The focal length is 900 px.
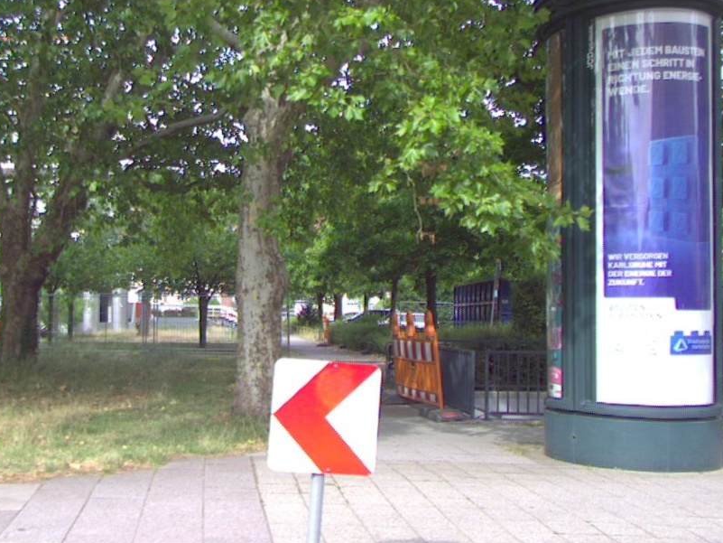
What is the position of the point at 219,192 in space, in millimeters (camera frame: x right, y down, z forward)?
(-1531, -822, 9643)

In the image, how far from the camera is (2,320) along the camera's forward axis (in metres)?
17.6

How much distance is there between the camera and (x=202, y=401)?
1303cm

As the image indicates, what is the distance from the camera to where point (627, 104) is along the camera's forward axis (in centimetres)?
881

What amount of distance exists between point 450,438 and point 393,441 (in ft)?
2.67

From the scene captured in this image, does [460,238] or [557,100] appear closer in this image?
[557,100]

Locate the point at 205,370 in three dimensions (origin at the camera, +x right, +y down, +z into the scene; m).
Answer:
(-3.46, 2.13, 19.72)

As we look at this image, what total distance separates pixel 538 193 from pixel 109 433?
4.75 meters

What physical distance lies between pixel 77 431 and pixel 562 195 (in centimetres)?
523

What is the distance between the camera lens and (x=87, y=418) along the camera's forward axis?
10514 millimetres

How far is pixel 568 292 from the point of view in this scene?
9.13 m

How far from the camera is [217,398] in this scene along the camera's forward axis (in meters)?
13.3

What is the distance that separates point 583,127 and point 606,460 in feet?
9.58

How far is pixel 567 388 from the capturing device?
914cm

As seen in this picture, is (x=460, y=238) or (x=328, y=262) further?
(x=328, y=262)

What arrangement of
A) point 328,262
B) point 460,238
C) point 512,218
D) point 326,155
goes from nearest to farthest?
point 512,218 → point 326,155 → point 460,238 → point 328,262

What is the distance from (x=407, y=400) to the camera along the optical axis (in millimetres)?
14471

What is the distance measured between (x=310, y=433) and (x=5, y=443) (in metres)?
3.31

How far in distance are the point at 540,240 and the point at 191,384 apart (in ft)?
31.2

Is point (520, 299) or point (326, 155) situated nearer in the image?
point (520, 299)

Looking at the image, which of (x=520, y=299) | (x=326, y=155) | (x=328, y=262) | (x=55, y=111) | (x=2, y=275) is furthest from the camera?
(x=328, y=262)

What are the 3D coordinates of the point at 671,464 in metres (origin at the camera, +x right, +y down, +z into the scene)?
(2.61, 1.63, 8.52)

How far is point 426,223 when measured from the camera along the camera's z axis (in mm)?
7962
